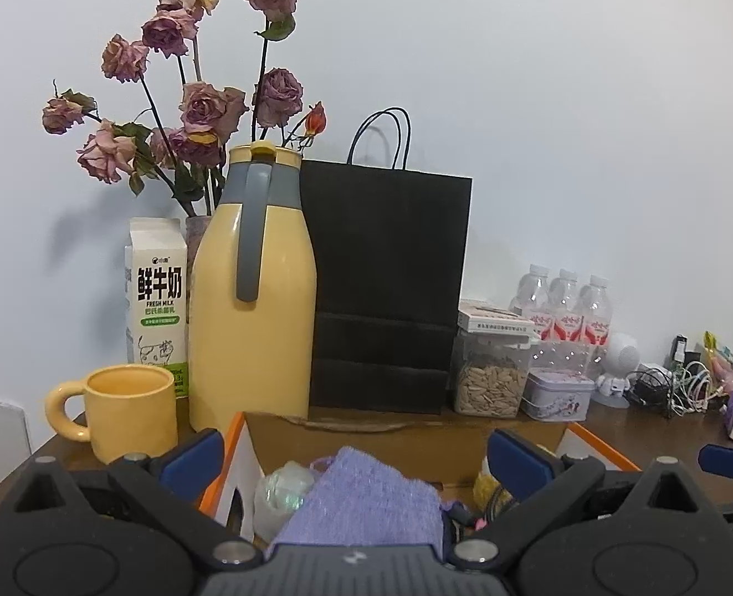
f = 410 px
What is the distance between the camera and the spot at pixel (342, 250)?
54.3 cm
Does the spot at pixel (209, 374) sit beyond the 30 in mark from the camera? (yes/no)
no
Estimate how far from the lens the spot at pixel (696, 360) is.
65.9 cm
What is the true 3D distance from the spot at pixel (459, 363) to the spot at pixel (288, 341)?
26.3 cm
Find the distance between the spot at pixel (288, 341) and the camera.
41.2 cm
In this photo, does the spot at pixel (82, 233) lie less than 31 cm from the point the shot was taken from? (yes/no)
no
